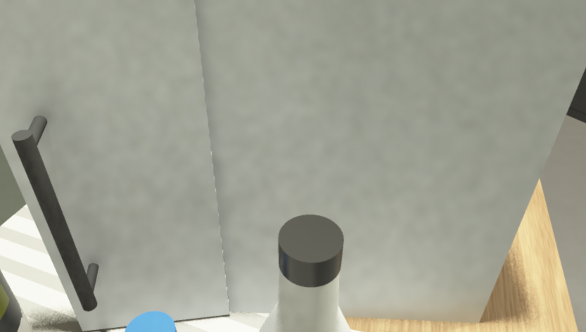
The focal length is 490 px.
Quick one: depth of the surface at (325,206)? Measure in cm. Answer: 37.5 centimeters
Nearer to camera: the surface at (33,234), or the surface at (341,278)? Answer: the surface at (341,278)
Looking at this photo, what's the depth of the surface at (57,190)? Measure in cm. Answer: 34.3 centimeters
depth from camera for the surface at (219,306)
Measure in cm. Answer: 44.9 centimeters
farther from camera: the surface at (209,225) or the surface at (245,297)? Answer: the surface at (245,297)
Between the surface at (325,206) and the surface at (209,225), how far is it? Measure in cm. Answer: 9.1 centimeters
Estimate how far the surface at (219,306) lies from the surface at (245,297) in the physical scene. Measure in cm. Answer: 2.6 centimeters
